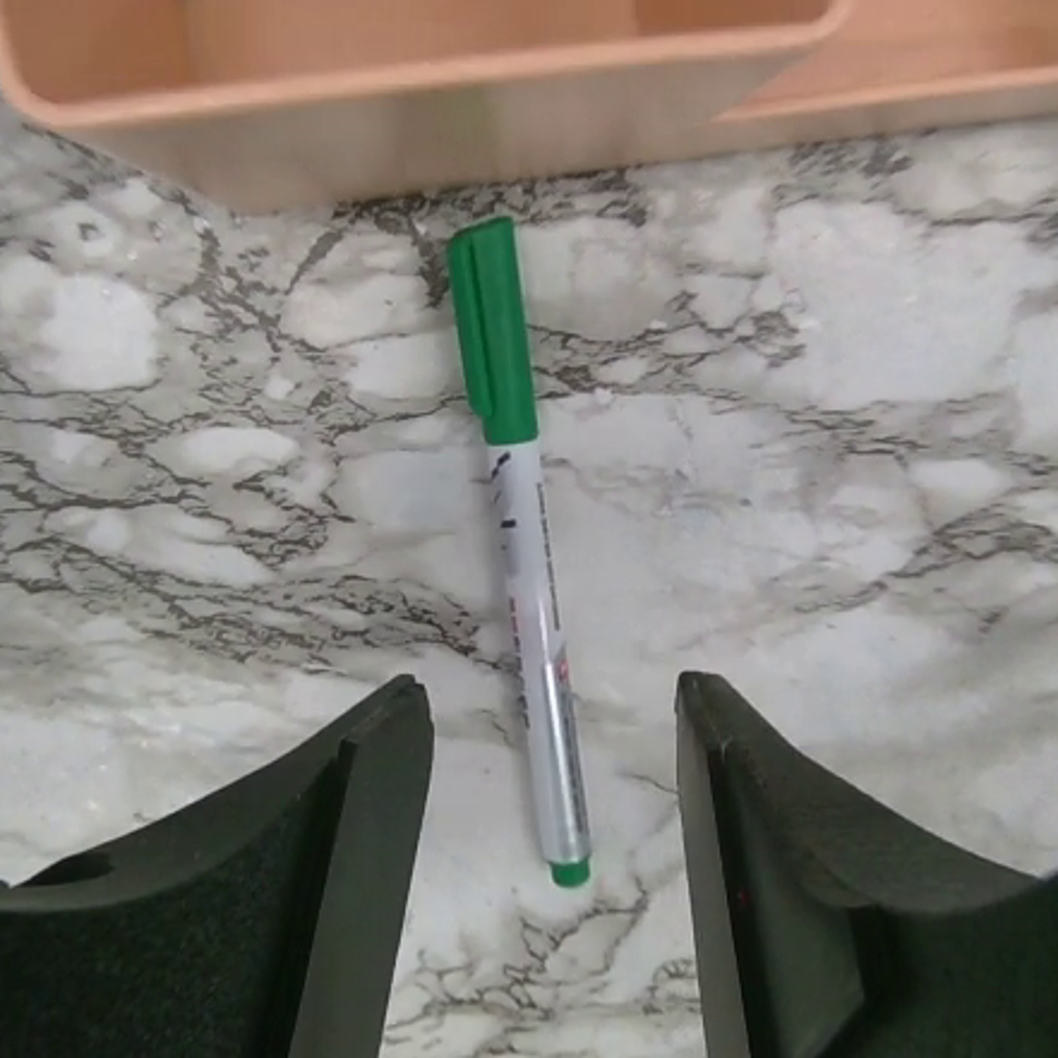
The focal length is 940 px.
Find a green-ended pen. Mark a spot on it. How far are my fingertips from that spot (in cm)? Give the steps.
Where the fingertips would meet: pixel (551, 693), depth ≈ 14.9 cm
Green-ended pen: pixel (483, 257), depth ≈ 17.0 cm
Forward = object depth - fingertip depth = 17.0 - 14.9 = 2.1 cm
Right of the fingertips ≈ -1.3 cm
Down from the fingertips ≈ -7.6 cm
Distance = sqrt(forward^2 + right^2 + down^2) = sqrt(2.1^2 + (-1.3)^2 + (-7.6)^2) = 8.0 cm
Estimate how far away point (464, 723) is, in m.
0.20
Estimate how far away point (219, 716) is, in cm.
19.5
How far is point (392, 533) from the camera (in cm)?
19.1
